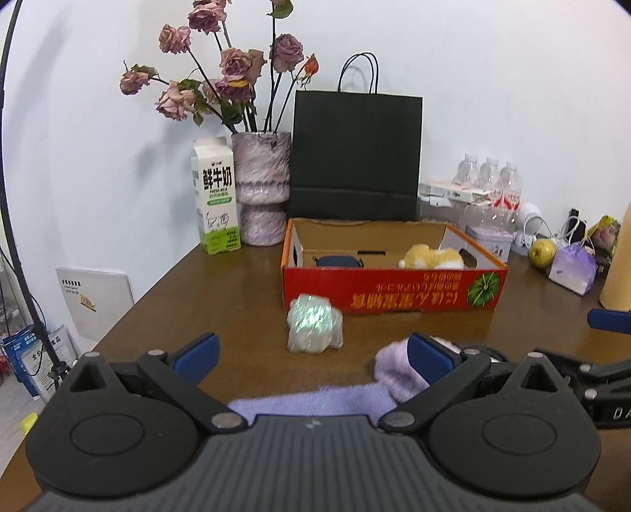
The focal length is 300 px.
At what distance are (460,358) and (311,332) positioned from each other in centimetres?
20.7

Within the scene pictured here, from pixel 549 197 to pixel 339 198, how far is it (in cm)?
61.9

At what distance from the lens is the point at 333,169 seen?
55.1 centimetres

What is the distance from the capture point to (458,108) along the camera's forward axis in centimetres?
56.6

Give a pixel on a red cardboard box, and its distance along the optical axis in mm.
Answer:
(394, 294), 369 mm

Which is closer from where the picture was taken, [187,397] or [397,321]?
[187,397]

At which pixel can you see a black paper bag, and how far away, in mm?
(355, 154), 536 mm

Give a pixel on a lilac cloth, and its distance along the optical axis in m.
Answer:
[311,399], 0.238 m

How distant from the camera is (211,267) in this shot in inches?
20.31

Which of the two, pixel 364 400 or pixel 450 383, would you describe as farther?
pixel 364 400

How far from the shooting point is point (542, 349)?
29.3cm

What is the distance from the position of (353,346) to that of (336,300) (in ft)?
0.221

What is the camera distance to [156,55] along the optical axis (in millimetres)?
548

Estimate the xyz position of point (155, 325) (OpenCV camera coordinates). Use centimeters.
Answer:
(-21.1, 8.5, 34.7)

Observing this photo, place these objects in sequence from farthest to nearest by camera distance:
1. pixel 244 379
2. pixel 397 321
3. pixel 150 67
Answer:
pixel 150 67, pixel 397 321, pixel 244 379

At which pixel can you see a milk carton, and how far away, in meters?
[217,196], 0.538 meters

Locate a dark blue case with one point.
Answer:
[338,261]

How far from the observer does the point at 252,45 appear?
0.542 meters

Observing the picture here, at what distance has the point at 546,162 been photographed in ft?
1.900

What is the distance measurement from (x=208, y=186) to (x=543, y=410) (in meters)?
0.567

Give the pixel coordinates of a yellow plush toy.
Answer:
(432,256)

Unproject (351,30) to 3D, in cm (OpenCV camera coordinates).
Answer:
(8.8, -53.3, 51.4)

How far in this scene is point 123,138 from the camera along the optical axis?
642 mm
